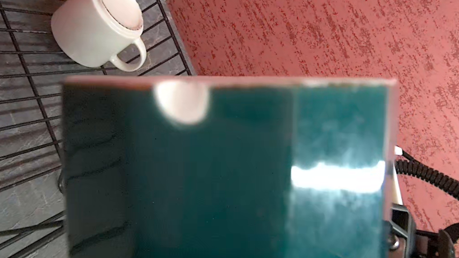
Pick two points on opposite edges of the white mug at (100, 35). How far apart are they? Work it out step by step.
Actual span ~ 10.5 cm
Edges: (75, 61), (136, 1)
Apparent span = sqrt((136 - 75)**2 + (61 - 1)**2) = 86 px
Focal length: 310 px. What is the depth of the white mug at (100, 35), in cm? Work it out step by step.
Distance from the camera = focal length * actual span / apparent span = 310 * 10.5 / 86 = 37.8 cm
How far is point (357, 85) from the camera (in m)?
0.060
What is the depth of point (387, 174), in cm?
6.6
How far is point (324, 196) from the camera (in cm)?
6.1
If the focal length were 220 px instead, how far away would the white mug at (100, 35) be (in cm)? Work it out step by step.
Distance from the camera = focal length * actual span / apparent span = 220 * 10.5 / 86 = 26.9 cm
